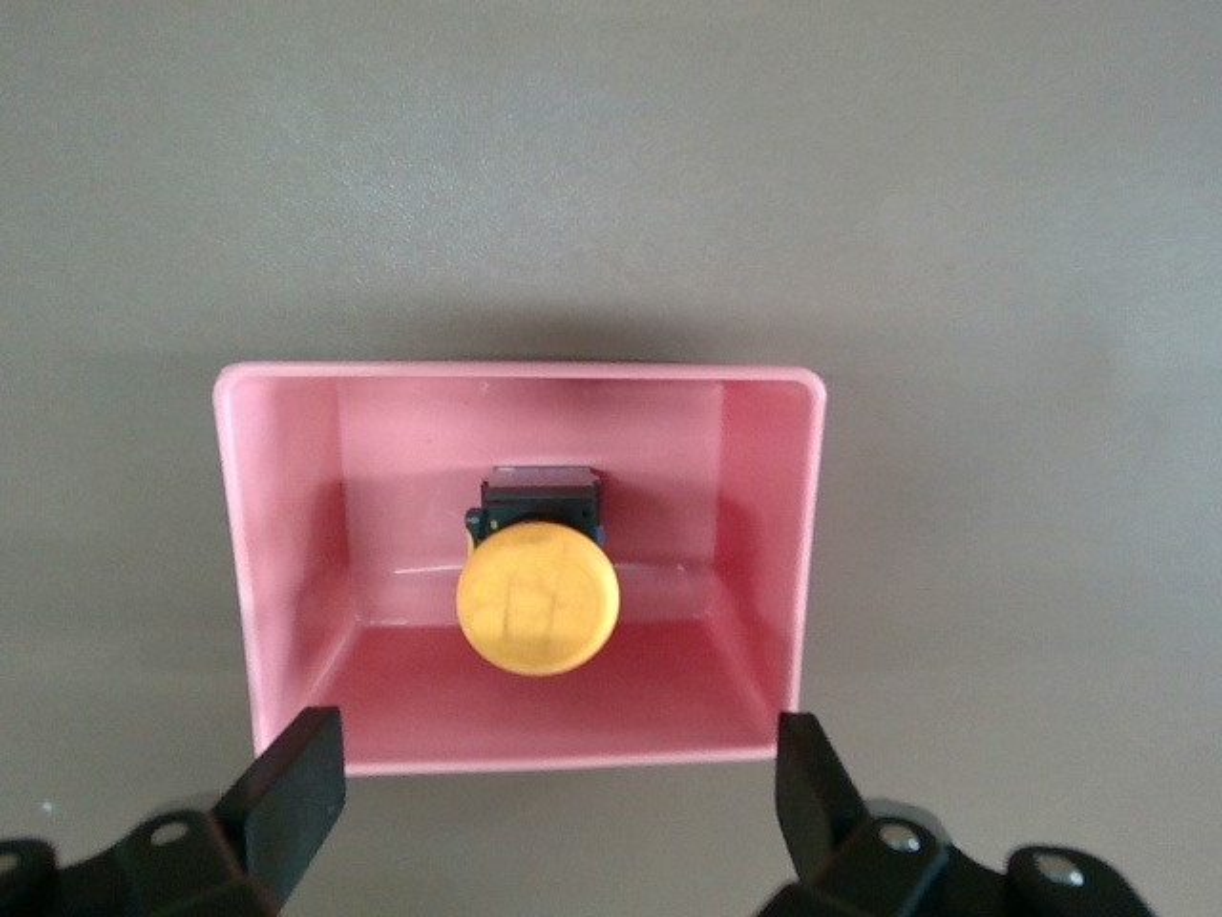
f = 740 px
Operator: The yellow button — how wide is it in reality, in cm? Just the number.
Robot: 3.8
